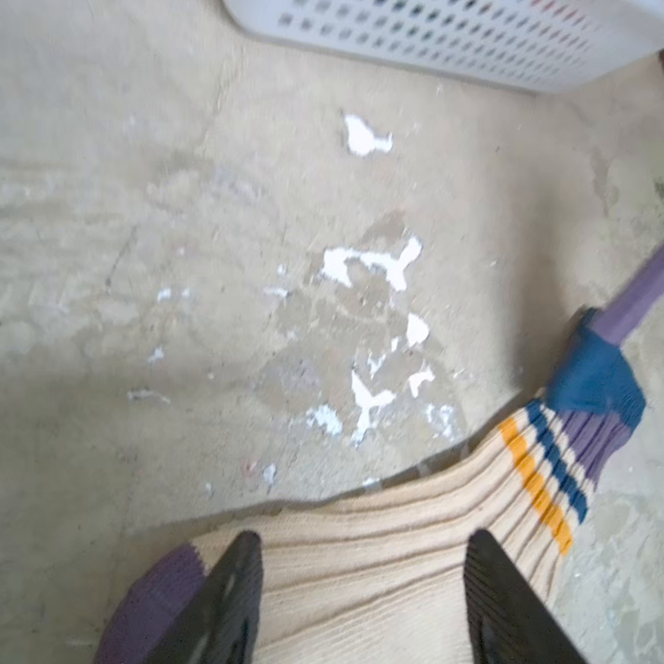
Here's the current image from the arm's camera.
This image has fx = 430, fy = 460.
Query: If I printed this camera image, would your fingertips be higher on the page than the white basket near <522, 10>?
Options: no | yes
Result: no
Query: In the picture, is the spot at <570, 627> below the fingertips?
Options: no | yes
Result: yes
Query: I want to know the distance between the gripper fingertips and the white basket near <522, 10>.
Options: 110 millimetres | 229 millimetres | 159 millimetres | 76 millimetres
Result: 229 millimetres
